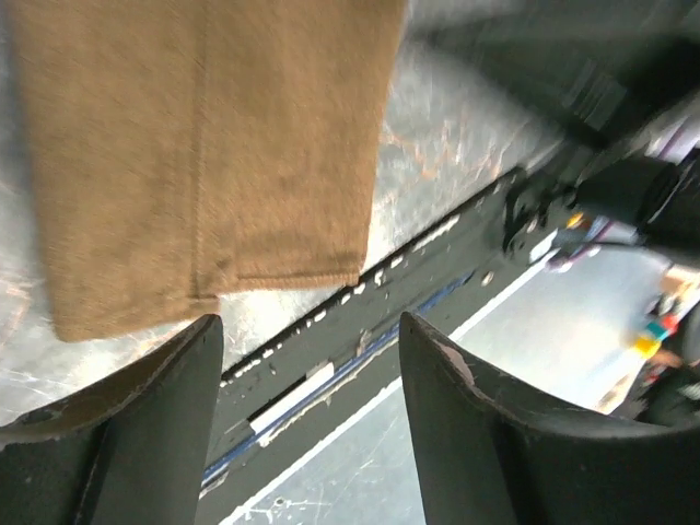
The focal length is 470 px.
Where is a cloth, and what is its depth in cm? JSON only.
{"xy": [206, 101], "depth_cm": 19.6}
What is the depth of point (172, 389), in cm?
9.5
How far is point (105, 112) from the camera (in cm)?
17.1
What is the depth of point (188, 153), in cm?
19.8
